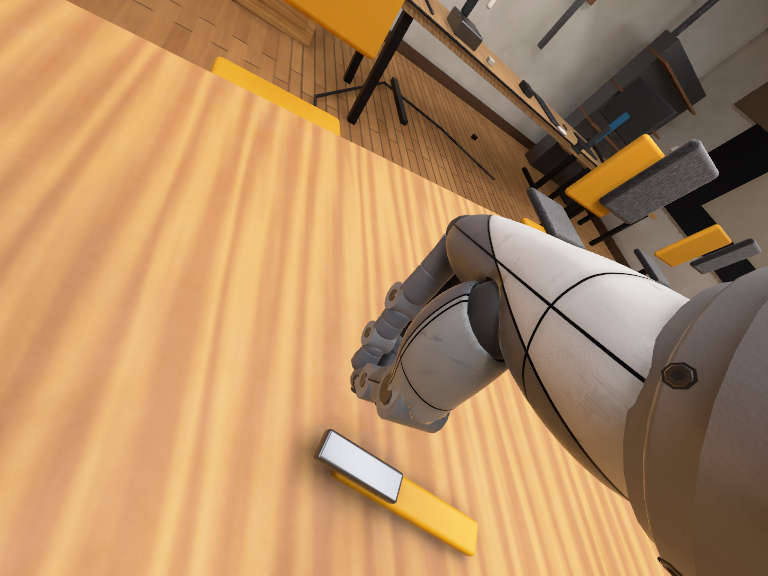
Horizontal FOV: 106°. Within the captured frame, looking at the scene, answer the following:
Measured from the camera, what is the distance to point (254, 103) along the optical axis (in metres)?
0.507

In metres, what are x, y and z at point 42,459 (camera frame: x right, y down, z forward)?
(-0.242, 0.122, 0.207)

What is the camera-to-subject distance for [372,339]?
0.534 ft

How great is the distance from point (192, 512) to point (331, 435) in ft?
0.398

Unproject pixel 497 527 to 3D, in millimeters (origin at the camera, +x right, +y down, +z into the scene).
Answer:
(149, 314, 383)

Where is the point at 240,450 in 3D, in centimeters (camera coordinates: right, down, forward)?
(-13.3, 15.1, 27.1)

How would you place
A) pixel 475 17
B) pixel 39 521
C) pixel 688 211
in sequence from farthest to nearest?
pixel 688 211 > pixel 475 17 > pixel 39 521

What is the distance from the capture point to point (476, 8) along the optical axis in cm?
328.9

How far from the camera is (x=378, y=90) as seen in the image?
2.694 m

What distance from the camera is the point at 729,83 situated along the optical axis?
13.149 ft

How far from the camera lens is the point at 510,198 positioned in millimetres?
3319

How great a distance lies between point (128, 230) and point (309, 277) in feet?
0.645

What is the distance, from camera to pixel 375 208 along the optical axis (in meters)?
0.558

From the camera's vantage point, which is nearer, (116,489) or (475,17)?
(116,489)

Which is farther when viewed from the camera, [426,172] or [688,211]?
[688,211]

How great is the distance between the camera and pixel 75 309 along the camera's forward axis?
25.4 centimetres

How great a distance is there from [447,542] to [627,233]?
5916 mm

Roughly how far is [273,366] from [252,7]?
2831 mm

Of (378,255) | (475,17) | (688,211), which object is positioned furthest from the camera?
(688,211)

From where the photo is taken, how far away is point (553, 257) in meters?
0.074

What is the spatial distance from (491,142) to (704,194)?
2976 millimetres

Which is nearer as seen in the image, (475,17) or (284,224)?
(284,224)

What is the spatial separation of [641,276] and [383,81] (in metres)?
3.366
